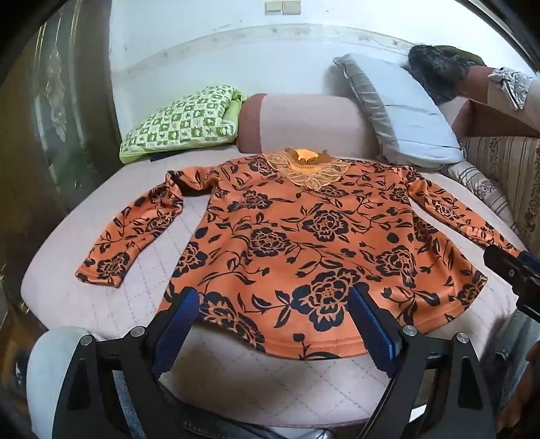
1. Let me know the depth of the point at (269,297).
20.6 centimeters
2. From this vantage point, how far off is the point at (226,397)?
14.4 centimeters
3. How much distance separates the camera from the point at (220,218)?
34.9 centimeters
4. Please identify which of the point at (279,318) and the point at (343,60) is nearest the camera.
The point at (279,318)
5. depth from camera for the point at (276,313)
19.2 centimeters
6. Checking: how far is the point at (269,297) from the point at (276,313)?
2.0 centimeters
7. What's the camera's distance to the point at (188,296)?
9.9 centimeters
